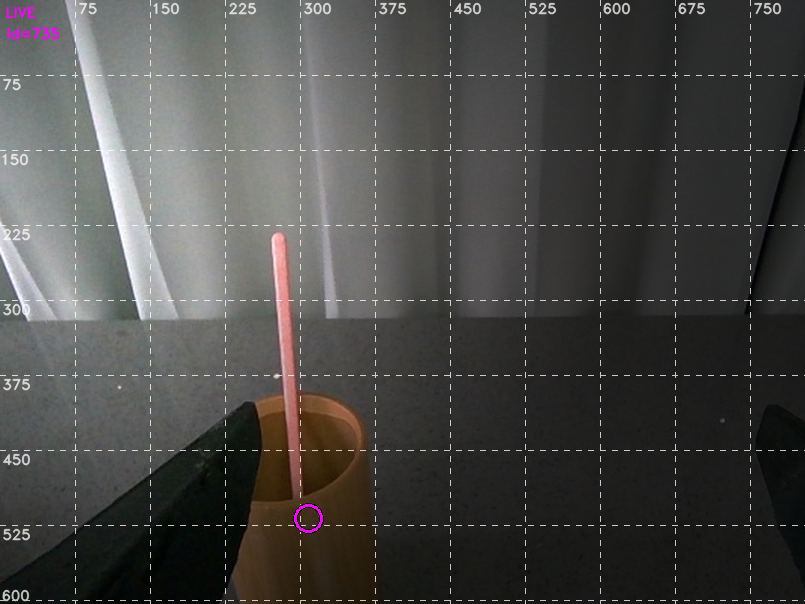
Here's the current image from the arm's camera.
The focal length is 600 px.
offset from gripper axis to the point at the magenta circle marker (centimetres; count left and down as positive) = [7.2, 16.0]
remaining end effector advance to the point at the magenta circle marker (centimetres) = 10.8
